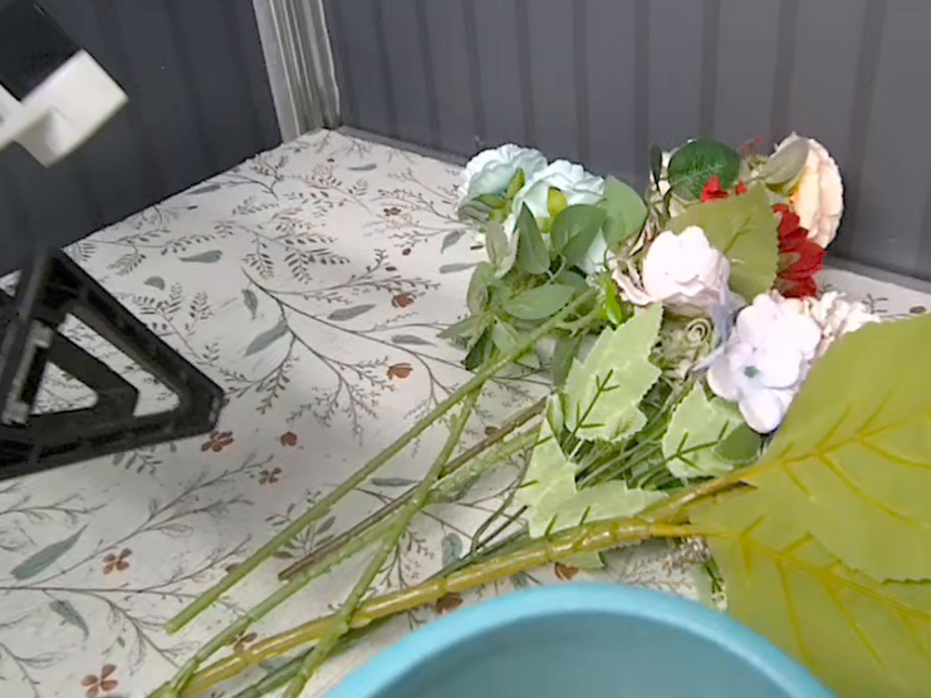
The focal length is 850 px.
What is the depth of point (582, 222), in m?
0.547
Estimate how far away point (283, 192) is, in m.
0.716
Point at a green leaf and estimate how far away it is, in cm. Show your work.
Location: (914, 458)
Edge pixels: (875, 575), (922, 317)
Size in pixels = √((922 - 875)² + (575 - 317)²) = 262 px
Actual size ≈ 9.6 cm
Depth = focal length · actual size / size in pixels = 850 · 9.6 / 262 = 31.1 cm
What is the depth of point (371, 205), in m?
0.690
